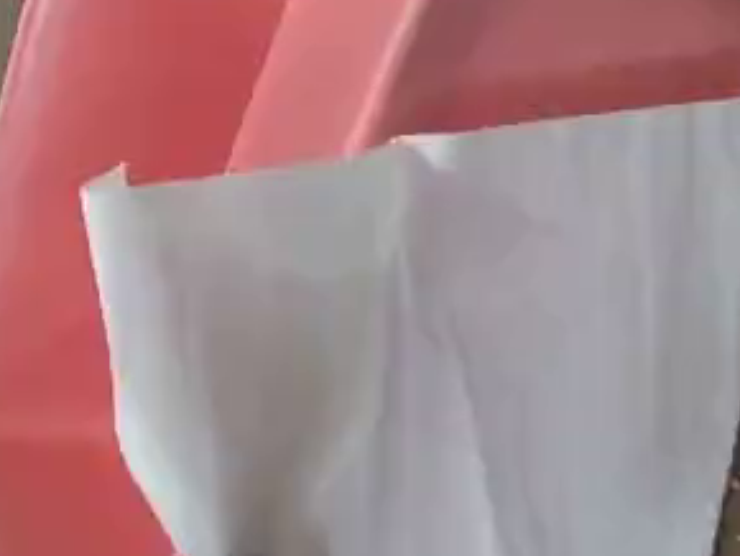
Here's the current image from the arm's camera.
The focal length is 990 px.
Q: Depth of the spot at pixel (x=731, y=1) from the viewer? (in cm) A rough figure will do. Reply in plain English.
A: Seen from the camera, the spot at pixel (x=731, y=1) lies at a depth of 21 cm.
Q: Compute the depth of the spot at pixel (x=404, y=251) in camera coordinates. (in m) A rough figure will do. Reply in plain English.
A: The spot at pixel (x=404, y=251) sits 0.15 m from the camera.
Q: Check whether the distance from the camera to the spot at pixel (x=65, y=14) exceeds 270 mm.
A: yes
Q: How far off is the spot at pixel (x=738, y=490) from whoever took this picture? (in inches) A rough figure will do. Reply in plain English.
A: From the lens, the spot at pixel (x=738, y=490) is about 9 in away.
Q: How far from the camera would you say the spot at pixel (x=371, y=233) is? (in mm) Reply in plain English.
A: From the lens, the spot at pixel (x=371, y=233) is about 148 mm away.
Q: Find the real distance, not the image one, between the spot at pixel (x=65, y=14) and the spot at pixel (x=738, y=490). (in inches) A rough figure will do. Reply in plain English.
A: distance from the spot at pixel (x=65, y=14) to the spot at pixel (x=738, y=490) is roughly 11 in
